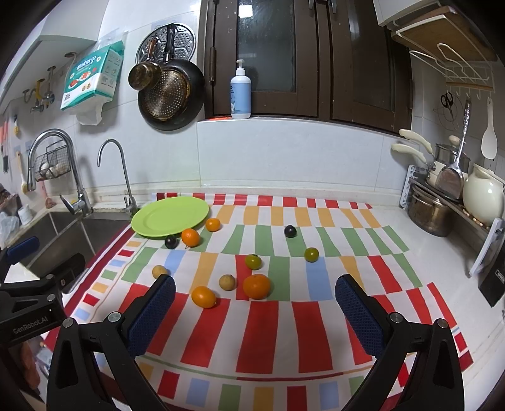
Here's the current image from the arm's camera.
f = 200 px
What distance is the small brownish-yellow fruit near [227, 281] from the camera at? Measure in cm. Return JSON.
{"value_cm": 28.5}

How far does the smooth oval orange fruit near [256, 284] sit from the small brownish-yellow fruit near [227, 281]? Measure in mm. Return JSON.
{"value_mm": 48}

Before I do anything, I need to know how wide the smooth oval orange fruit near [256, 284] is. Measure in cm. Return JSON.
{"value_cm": 4.1}

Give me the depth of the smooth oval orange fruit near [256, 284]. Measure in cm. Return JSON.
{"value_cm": 26.9}

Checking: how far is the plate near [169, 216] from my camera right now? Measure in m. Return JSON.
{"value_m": 0.494}

